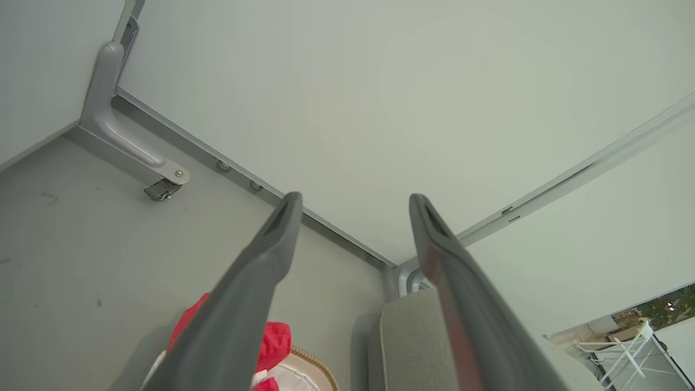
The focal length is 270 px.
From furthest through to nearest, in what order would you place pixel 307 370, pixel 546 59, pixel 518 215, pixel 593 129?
pixel 518 215, pixel 593 129, pixel 546 59, pixel 307 370

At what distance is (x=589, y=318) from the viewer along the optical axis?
1.152 meters

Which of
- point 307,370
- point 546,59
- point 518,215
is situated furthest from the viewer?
point 518,215

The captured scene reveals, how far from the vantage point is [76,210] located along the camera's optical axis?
1.454 ft

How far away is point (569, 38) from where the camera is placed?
1.600 feet

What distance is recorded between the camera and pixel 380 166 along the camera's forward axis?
2.232 ft

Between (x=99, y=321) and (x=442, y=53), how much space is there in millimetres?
752

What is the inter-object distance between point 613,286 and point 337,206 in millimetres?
1215

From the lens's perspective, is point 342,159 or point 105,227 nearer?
point 105,227

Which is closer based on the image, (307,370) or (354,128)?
(307,370)

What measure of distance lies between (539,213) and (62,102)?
111.9cm

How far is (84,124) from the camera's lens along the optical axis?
0.453m

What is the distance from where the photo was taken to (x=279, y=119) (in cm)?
59.8

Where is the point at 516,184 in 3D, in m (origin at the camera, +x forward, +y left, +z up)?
(0.720, -0.466, 0.005)

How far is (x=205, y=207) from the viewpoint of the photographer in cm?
63.4

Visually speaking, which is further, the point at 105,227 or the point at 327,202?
the point at 327,202

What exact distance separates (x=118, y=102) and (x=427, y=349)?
35.82 inches

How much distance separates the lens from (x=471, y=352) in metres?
0.056

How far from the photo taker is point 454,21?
476 millimetres

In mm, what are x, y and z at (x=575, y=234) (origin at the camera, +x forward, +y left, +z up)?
(840, -752, -159)

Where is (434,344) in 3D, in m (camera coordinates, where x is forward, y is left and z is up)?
(0.528, -0.176, -0.324)

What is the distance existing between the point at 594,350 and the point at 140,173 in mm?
4258

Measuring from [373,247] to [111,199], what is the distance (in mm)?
697
